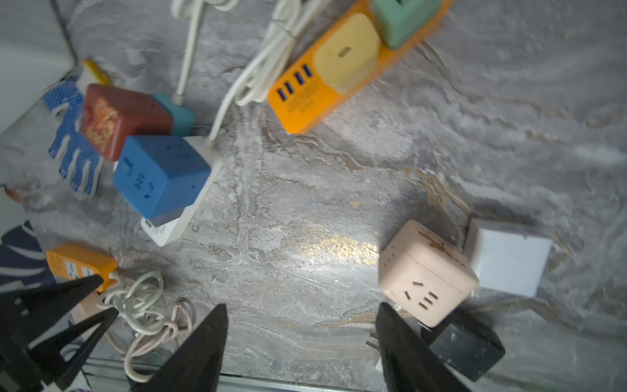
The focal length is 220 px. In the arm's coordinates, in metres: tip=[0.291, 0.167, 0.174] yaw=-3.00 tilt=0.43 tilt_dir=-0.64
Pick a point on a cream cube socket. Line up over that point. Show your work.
Cream cube socket: pixel (427, 279)
Going straight down, the gripper lands at: (350, 216)
Error right in the picture ≈ 0.070 m
Error up in the picture ≈ -0.028 m
Picture right, in the arm's axes = (cos(yaw), sin(yaw)) = (cos(-3.00), sin(-3.00)) = (-0.990, -0.141)
Picture up, in the arm's axes = (-sin(yaw), cos(yaw)) = (0.141, -0.990)
Move = error right × picture right + error up × picture up = 0.070 × (-0.990, -0.141) + (-0.028) × (0.141, -0.990) = (-0.073, 0.018) m
New position = tip + move = (0.291, 0.167) + (-0.073, 0.018) = (0.218, 0.185) m
Distance to move = √((-0.073)² + 0.018²) = 0.075 m
Lined up before moving (within 0.02 m)? 0.075 ≥ 0.02, so no
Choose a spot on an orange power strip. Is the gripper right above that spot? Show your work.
Orange power strip: pixel (301, 100)
Going straight down, the gripper lands at: (350, 216)
Error right in the picture ≈ -0.045 m
Error up in the picture ≈ 0.111 m
Picture right, in the arm's axes = (cos(yaw), sin(yaw)) = (cos(-3.00), sin(-3.00)) = (-0.990, -0.141)
Picture up, in the arm's axes = (-sin(yaw), cos(yaw)) = (0.141, -0.990)
Move = error right × picture right + error up × picture up = -0.045 × (-0.990, -0.141) + 0.111 × (0.141, -0.990) = (0.060, -0.104) m
New position = tip + move = (0.291, 0.167) + (0.060, -0.104) = (0.351, 0.063) m
Distance to move = √(0.060² + (-0.104)²) = 0.120 m
Lined up (within 0.02 m)? 0.120 ≥ 0.02, so no
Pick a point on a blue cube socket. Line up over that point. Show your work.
Blue cube socket: pixel (162, 173)
Going straight down, the gripper lands at: (350, 216)
Error right in the picture ≈ -0.166 m
Error up in the picture ≈ 0.047 m
Picture right, in the arm's axes = (cos(yaw), sin(yaw)) = (cos(-3.00), sin(-3.00)) = (-0.990, -0.141)
Picture up, in the arm's axes = (-sin(yaw), cos(yaw)) = (0.141, -0.990)
Move = error right × picture right + error up × picture up = -0.166 × (-0.990, -0.141) + 0.047 × (0.141, -0.990) = (0.171, -0.023) m
New position = tip + move = (0.291, 0.167) + (0.171, -0.023) = (0.462, 0.144) m
Distance to move = √(0.171² + (-0.023)²) = 0.173 m
Lined up before moving (within 0.02 m)? 0.173 ≥ 0.02, so no
